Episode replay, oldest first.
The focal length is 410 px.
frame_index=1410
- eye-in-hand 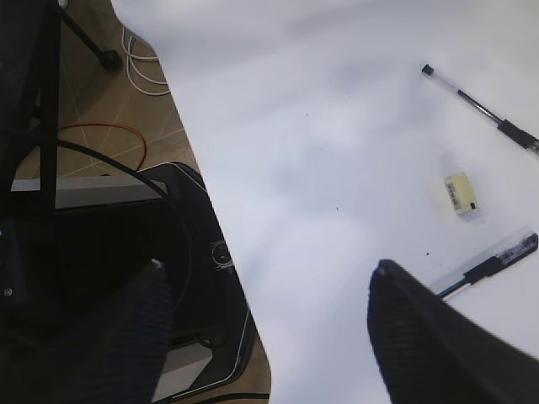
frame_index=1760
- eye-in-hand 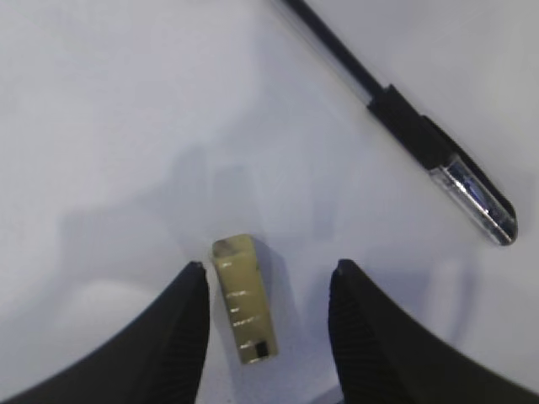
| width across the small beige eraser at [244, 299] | 1.2 cm |
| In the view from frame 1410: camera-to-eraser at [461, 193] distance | 33.8 cm |
